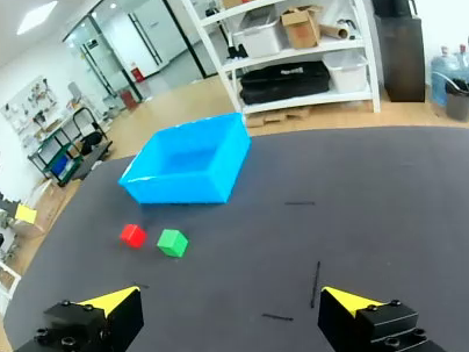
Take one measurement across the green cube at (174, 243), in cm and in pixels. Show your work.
Real span ≈ 4.5 cm
Opposite edges: (160, 236), (186, 249)
Span in pixels = sqrt((186 - 160)^2 + (249 - 236)^2) = 29 px
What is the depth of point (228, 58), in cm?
167.7
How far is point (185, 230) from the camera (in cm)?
39.9
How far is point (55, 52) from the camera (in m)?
2.850
